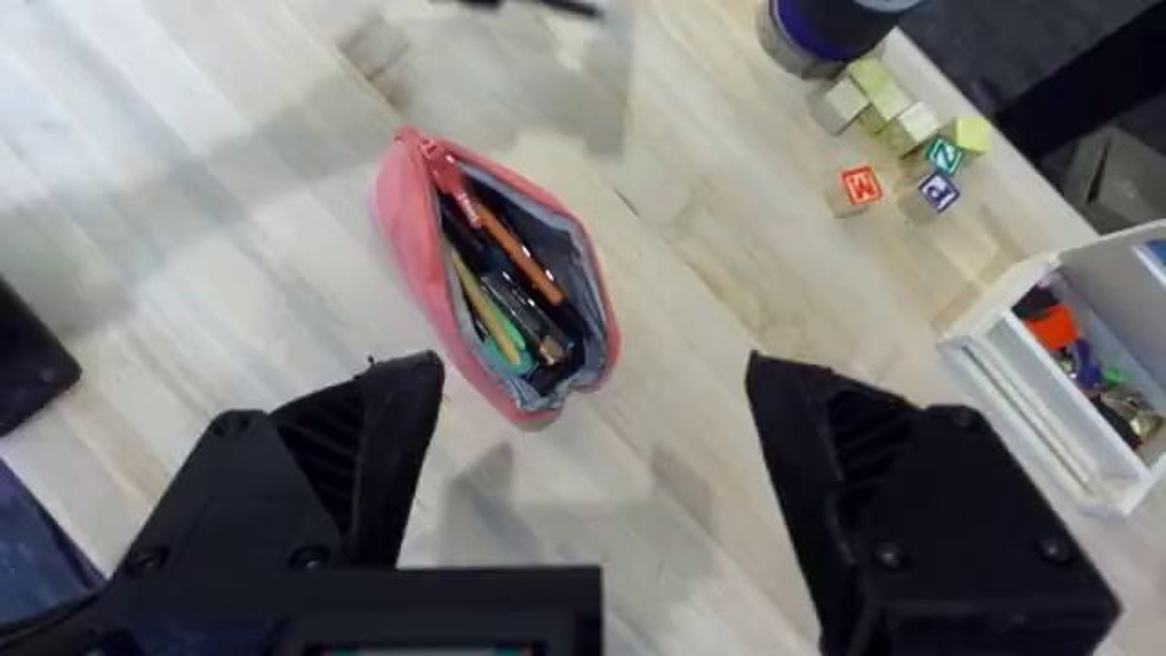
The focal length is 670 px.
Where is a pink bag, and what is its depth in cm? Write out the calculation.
Pixel: (407, 215)
Edge pixels: (431, 138), (569, 391)
Apparent span = √((569 − 431)² + (391 − 138)²) = 288 px
Physical span ≈ 19.6 cm
Distance = focal length × physical span ÷ apparent span = 670 × 19.6 ÷ 288 = 45.6 cm
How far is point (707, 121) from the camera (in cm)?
57.0
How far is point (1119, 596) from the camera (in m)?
0.54
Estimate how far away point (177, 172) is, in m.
0.50
